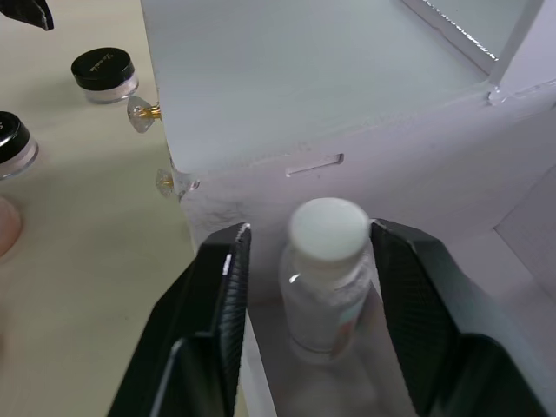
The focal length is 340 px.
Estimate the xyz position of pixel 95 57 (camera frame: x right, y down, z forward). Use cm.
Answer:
(-17.0, -13.9, 31.6)

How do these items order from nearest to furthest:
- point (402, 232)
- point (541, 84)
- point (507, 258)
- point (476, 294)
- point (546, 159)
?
point (476, 294) < point (402, 232) < point (541, 84) < point (546, 159) < point (507, 258)

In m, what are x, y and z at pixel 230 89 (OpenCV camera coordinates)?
(-0.019, -0.047, 0.136)

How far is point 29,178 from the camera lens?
266 mm

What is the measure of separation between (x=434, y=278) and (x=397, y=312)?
19mm

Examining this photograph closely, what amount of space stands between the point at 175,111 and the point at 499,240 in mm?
205

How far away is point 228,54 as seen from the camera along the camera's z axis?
0.15 metres

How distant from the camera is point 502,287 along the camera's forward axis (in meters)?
0.20

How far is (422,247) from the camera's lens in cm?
7.3

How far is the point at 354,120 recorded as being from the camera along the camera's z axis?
12.1 centimetres

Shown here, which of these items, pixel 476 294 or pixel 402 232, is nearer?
pixel 476 294

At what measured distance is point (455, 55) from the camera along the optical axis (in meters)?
0.14

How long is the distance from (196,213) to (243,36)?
0.10 m

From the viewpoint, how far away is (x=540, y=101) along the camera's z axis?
132 mm

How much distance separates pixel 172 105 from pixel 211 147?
3.1cm

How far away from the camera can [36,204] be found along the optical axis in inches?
9.89

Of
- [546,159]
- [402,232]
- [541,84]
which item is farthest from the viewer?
[546,159]

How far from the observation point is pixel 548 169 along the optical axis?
0.17m

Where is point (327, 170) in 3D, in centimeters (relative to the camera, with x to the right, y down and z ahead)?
(1.7, -1.2, 11.5)

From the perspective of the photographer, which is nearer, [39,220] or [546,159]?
[546,159]

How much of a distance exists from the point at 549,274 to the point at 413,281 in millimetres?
172

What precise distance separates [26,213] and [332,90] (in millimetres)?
239

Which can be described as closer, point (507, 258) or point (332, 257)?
point (332, 257)
